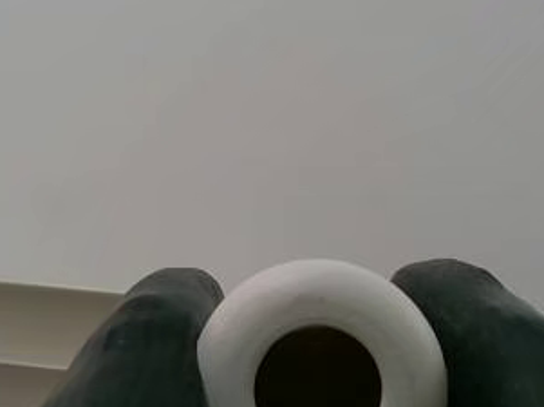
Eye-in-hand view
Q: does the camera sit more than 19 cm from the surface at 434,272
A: No
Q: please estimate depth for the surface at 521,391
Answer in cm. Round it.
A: Roughly 7 cm from the viewpoint.
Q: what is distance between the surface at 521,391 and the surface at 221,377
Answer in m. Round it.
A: approx 0.03 m
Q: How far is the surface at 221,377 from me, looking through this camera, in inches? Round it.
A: It's 3 in away.
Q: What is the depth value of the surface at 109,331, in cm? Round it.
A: It's about 7 cm away.
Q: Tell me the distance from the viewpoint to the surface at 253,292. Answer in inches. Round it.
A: About 3 in from the camera.
